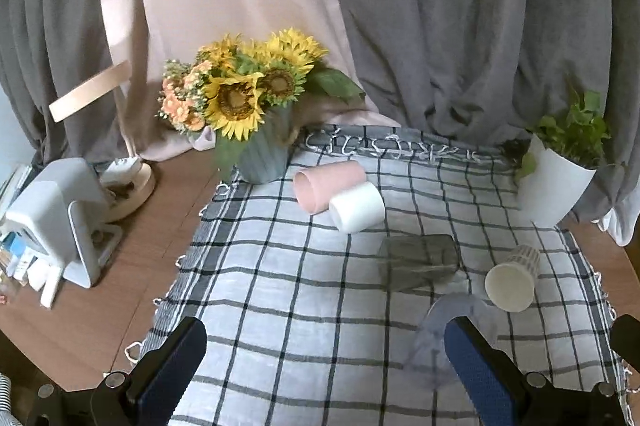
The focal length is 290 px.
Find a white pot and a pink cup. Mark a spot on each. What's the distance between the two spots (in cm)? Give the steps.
White pot: at (547, 194), depth ≈ 39.6 cm
Pink cup: at (319, 183), depth ≈ 42.8 cm
Gap in the image plane ≈ 39.9 cm
Depth gap = 42.8 - 39.6 = 3.2 cm
Total distance = √(gap in the image plane² + depth gap²) = √(39.9² + 3.2²) = 40.0 cm
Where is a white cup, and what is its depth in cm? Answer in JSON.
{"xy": [511, 281], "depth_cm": 31.8}
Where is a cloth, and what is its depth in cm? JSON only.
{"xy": [300, 398], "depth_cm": 28.0}
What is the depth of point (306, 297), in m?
0.37
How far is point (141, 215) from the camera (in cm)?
49.9
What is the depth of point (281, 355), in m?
0.32
